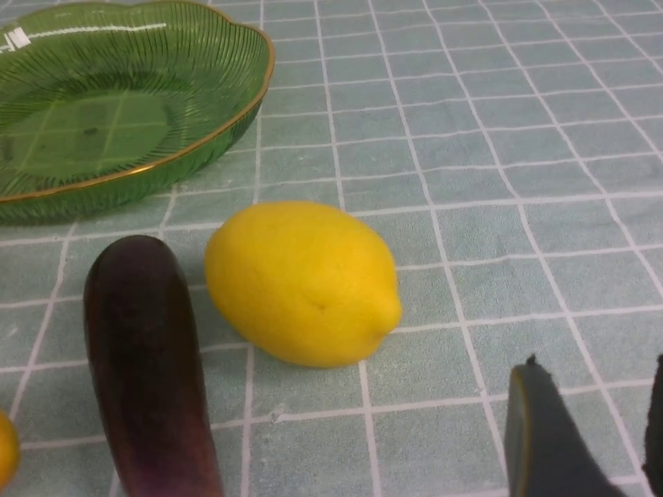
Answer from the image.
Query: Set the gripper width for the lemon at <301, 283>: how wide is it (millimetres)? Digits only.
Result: 79
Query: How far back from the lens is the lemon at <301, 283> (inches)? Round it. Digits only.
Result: 9
